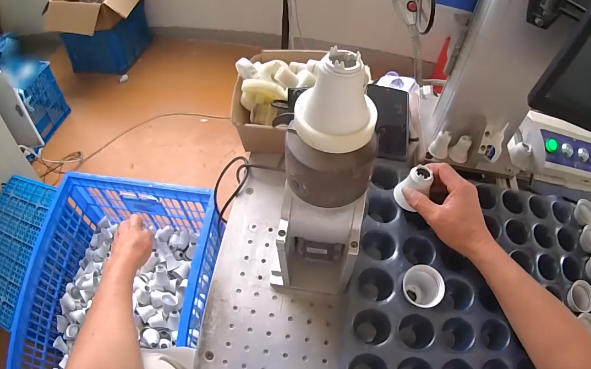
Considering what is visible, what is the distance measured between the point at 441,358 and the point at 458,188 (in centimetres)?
20.7

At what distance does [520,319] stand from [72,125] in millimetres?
2233

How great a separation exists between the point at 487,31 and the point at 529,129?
290 millimetres

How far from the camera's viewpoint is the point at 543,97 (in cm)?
29.5

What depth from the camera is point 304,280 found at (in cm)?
42.9

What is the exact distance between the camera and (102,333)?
0.28m

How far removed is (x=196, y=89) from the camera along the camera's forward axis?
75.94 inches

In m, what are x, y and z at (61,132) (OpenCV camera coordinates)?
(-1.450, -0.300, 1.678)

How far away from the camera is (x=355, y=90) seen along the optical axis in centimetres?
22.5

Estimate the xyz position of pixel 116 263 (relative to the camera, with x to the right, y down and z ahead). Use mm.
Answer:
(-239, 100, 390)

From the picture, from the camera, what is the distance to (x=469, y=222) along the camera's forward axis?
371mm

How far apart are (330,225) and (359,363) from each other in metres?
0.17

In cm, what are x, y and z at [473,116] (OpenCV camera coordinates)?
(27.5, -10.9, 47.0)

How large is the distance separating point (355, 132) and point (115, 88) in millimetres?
2212

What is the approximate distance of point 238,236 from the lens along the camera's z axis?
18.81 inches

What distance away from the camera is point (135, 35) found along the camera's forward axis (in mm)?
1970

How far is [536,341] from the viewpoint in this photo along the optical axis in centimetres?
28.7

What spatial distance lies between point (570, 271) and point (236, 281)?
500mm
